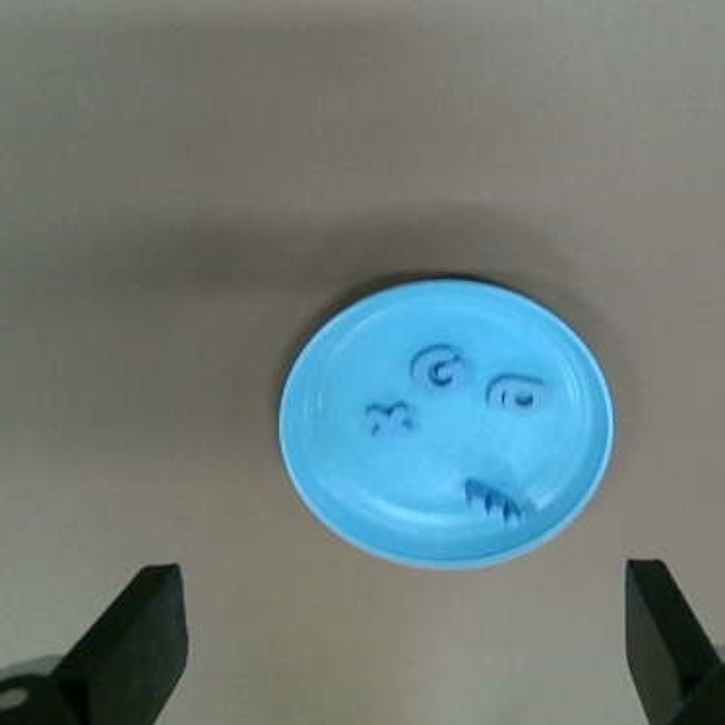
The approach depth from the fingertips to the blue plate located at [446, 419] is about 0.297 m.
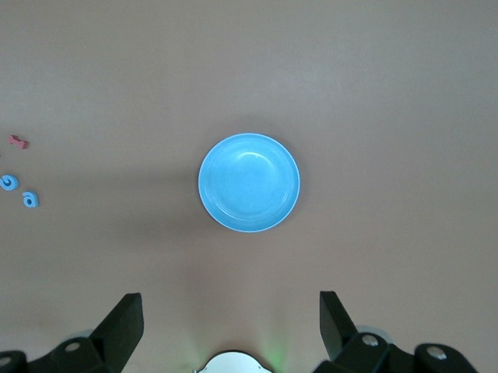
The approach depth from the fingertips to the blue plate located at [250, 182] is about 0.446 m.
